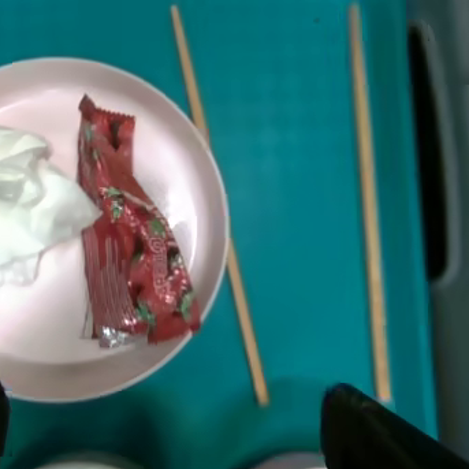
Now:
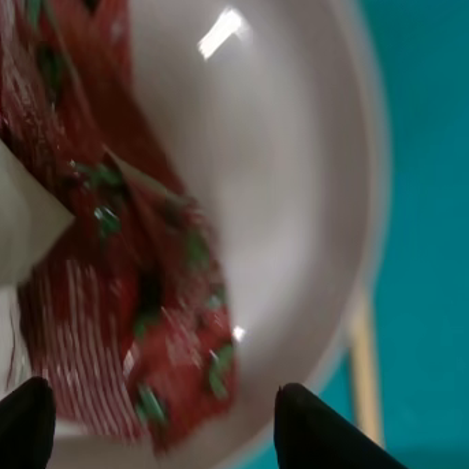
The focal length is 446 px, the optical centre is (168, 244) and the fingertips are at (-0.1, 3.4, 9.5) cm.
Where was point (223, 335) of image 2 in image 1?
[186, 286]
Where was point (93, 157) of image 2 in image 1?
[108, 184]
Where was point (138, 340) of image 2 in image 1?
[134, 269]
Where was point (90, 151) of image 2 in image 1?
[107, 182]
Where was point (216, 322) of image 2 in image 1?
[180, 276]
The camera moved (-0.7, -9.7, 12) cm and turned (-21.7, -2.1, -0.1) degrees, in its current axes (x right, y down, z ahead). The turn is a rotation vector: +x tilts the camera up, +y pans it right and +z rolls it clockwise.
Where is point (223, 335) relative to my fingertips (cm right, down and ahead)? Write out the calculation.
Same point in image 1: (186, 286)
Lens distortion: small
Without the rotation = (186, 286) rotated by (21.7, 2.1, 0.1) degrees = (204, 113)
Shift in y = 113 − 335 = -222 px
Pixels from centre = 113 − 244 = -131 px
Depth = (focal length × move down − pixels from centre × move ahead) ÷ shift = (446 × (-9.7) − (-131) × 12) ÷ (-222) = (-4326.2 − (-1572)) ÷ (-222) = -2754.2 ÷ (-222) = 12.4 cm
Right of the camera = (x − centre x) × depth ÷ focal length = (223 − 168) × 12.4 ÷ 446 = 1.5 cm
Down from the camera = (y − centre y) × depth ÷ focal length = (335 − 244) × 12.4 ÷ 446 = 2.5 cm
From the fingertips = (right, down, depth) − fingertips = (1.5, 2.5, 12.4) − (-0.1, 3.4, 9.5) = (1.6, -0.9, 2.9) cm
Is that point where the fingertips would close? no
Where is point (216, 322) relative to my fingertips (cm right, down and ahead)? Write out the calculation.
Same point in image 1: (180, 276)
Lens distortion: small
Without the rotation = (180, 276) rotated by (21.7, 2.1, 0.1) degrees = (198, 102)
Shift in y = 102 − 322 = -220 px
Pixels from centre = 102 − 244 = -142 px
Depth = (focal length × move down − pixels from centre × move ahead) ÷ shift = (446 × (-9.7) − (-142) × 12) ÷ (-220) = (-4326.2 − (-1704)) ÷ (-220) = -2622.2 ÷ (-220) = 11.9 cm
Right of the camera = (x − centre x) × depth ÷ focal length = (216 − 168) × 11.9 ÷ 446 = 1.3 cm
Down from the camera = (y − centre y) × depth ÷ focal length = (322 − 244) × 11.9 ÷ 446 = 2.1 cm
From the fingertips = (right, down, depth) − fingertips = (1.3, 2.1, 11.9) − (-0.1, 3.4, 9.5) = (1.4, -1.3, 2.4) cm
Is that point where the fingertips would close? no
